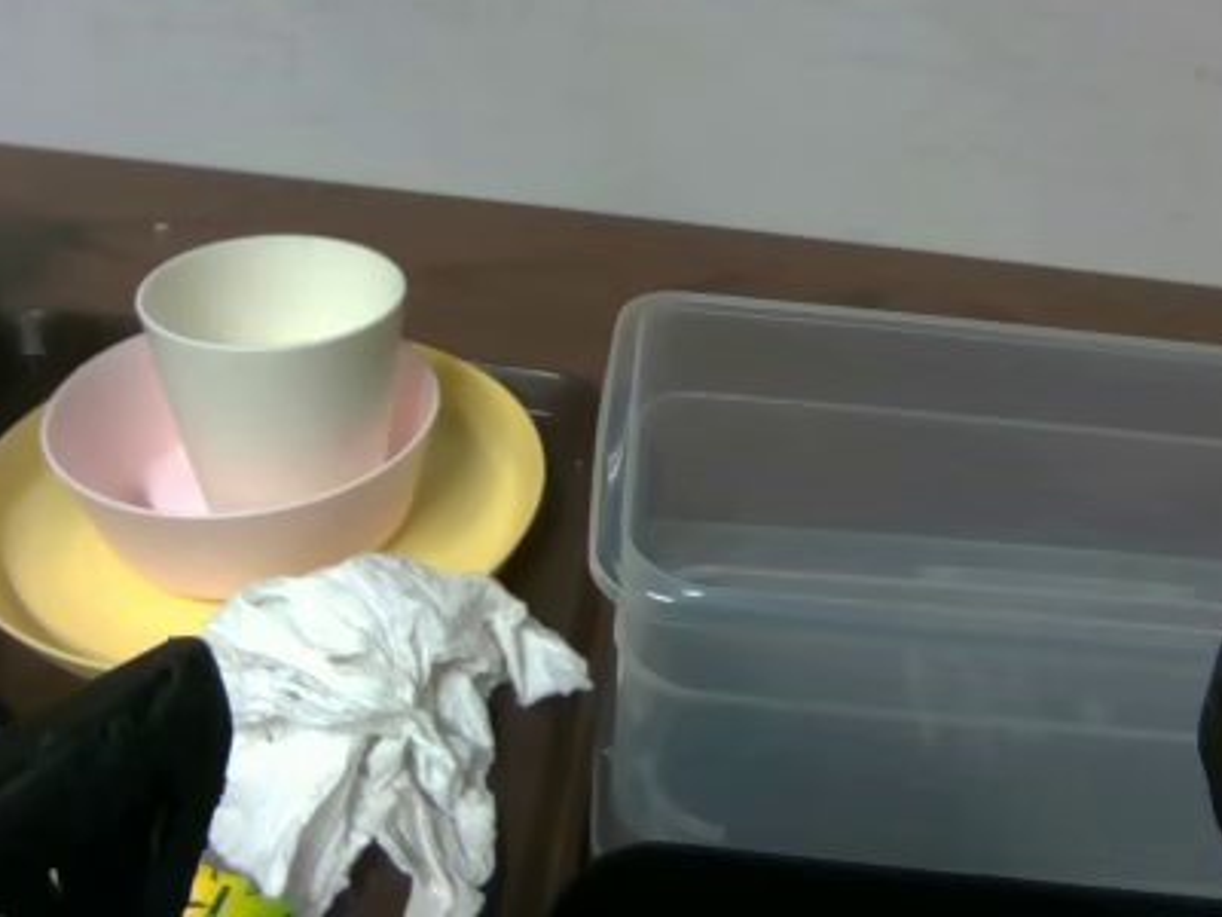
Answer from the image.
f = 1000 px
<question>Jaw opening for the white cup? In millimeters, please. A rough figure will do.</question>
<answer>About 68 mm.</answer>
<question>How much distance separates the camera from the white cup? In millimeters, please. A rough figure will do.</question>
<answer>About 322 mm.</answer>
